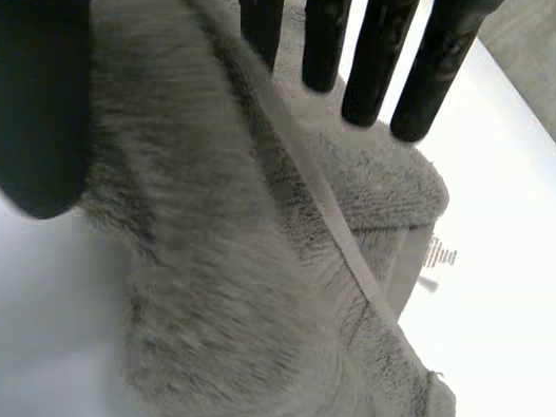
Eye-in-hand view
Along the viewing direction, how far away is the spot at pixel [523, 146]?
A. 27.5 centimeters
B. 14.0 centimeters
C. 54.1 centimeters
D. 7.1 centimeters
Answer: C.
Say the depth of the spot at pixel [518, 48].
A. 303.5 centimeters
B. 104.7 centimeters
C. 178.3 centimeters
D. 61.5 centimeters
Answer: D.
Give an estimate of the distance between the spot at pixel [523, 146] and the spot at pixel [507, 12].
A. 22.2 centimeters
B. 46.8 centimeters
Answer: A.
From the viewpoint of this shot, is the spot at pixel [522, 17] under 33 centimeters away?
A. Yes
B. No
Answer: B.
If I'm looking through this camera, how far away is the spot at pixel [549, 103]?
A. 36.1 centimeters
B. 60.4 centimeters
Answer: B.
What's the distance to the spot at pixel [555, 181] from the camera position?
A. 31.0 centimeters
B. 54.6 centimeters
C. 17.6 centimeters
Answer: B.
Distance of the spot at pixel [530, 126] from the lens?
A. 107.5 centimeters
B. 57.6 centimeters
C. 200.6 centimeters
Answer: B.
